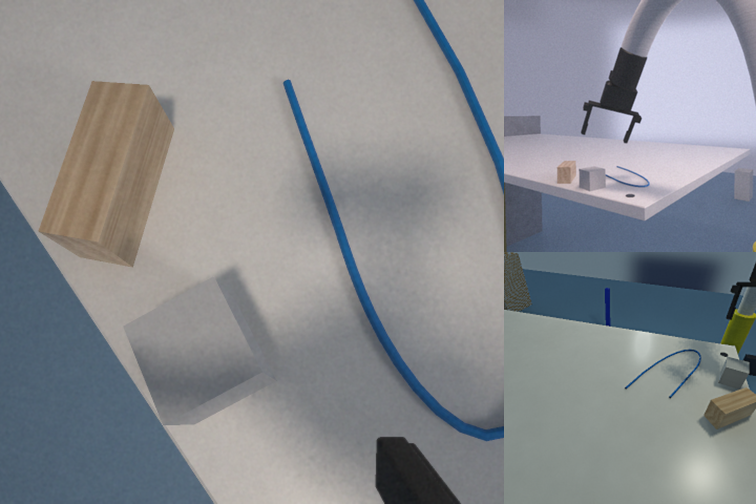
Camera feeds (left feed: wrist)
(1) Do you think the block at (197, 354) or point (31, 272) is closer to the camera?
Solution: block at (197, 354)
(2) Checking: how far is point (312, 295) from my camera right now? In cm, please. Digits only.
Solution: 27.4
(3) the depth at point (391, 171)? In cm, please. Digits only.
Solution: 28.8
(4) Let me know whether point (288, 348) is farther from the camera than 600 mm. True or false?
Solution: false
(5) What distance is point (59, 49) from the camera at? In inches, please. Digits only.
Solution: 14.3
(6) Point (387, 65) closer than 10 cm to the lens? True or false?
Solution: false
